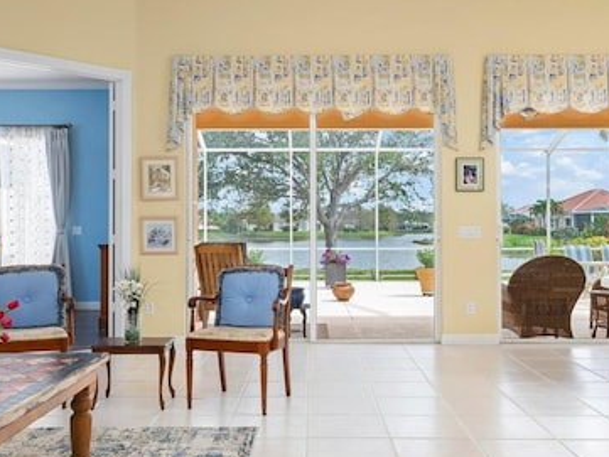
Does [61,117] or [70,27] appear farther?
[61,117]

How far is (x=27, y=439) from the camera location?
3673 mm

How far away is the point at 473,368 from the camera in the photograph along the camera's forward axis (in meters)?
5.54

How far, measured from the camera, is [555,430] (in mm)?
3855

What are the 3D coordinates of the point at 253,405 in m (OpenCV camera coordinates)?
(-0.34, 1.18, 4.41)

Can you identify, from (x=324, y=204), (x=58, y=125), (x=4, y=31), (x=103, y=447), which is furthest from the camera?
(x=58, y=125)

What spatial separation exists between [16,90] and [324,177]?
4.99 m

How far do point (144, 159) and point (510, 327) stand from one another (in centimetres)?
407

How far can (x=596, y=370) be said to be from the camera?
216 inches

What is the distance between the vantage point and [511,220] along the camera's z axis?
7042 millimetres

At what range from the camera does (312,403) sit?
4458 millimetres

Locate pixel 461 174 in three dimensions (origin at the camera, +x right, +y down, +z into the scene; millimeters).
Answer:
(1576, -544, 6579)

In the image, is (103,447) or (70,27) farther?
(70,27)

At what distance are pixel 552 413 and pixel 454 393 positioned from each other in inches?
28.1

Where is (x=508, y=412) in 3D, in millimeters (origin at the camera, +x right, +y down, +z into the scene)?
(1312, 1181, 4234)

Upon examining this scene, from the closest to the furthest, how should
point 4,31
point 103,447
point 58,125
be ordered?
point 103,447
point 4,31
point 58,125

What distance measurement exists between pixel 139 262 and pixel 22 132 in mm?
3873

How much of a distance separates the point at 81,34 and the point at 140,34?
24.0 inches

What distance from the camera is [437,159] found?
6624mm

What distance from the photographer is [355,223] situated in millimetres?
7162

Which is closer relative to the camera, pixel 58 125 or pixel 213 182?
pixel 213 182

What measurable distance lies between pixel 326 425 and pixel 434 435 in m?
0.64

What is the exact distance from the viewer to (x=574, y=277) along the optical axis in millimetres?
6186
